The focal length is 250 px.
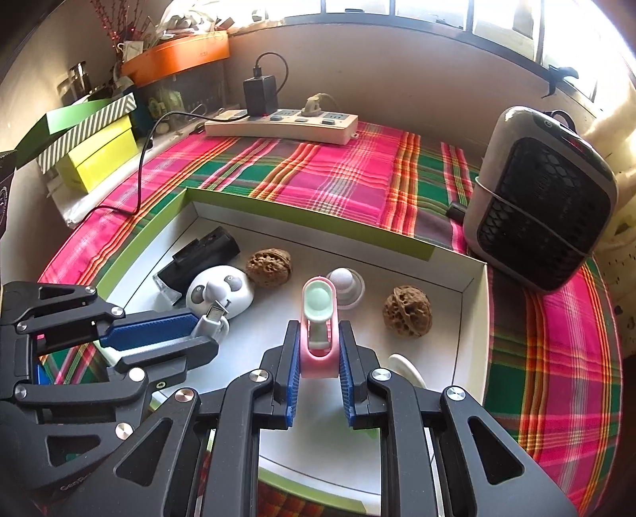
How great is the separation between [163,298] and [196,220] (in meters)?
0.08

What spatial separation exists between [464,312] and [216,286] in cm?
15.8

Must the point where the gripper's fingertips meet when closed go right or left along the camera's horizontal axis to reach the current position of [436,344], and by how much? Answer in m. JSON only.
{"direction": "right", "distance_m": 0.074}

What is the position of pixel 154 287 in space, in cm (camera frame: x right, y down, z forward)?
(-12.9, 1.7, 16.3)

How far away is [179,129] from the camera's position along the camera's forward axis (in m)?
0.42

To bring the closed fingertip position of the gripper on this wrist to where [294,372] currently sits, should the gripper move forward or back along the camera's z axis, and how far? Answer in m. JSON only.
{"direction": "back", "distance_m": 0.046}

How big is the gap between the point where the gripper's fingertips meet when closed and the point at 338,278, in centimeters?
3.2

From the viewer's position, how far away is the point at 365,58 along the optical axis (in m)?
0.33

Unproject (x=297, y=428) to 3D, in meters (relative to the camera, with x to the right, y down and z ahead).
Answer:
(-0.010, 0.086, 0.109)

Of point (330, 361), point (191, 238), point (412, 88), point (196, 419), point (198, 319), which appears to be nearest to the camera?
point (196, 419)

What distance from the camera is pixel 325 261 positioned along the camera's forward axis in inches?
6.85

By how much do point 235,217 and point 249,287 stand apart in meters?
0.07

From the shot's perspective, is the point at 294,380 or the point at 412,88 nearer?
the point at 294,380

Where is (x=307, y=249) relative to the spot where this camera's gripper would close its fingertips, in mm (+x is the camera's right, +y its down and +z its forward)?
(-7, -49, 52)

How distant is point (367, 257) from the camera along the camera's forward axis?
0.17 metres

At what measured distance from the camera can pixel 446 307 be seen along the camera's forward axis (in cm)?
14.9

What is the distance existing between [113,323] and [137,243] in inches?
3.42

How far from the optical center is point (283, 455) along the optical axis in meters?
0.10

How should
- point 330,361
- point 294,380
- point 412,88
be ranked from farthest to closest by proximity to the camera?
point 412,88
point 330,361
point 294,380

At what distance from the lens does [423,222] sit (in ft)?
0.67

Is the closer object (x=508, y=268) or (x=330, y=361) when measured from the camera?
(x=330, y=361)

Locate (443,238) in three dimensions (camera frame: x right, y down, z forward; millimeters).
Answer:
(110, -24, 191)

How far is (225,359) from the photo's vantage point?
13.3cm

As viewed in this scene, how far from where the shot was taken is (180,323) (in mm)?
119

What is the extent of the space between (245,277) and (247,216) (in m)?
0.06

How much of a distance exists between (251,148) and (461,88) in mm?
375

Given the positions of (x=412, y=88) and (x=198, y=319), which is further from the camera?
(x=412, y=88)
